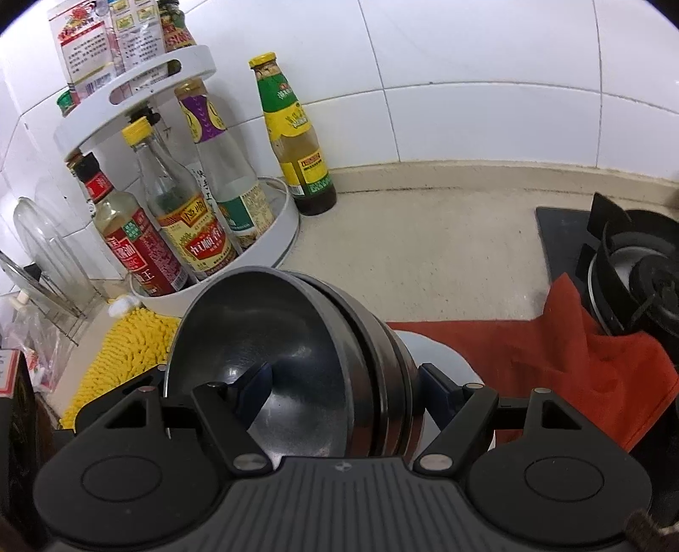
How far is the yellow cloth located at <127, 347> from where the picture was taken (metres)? 0.383 metres.
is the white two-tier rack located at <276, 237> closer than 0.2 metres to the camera No
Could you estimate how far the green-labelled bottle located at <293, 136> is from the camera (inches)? That's 15.7 inches.
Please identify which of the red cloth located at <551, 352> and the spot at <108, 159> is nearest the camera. Pretty sure it's the red cloth located at <551, 352>.
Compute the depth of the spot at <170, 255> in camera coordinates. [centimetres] Somewhere near 37.5 centimetres.
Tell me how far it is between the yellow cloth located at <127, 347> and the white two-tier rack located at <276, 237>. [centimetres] The distance is about 27.6 centimetres.
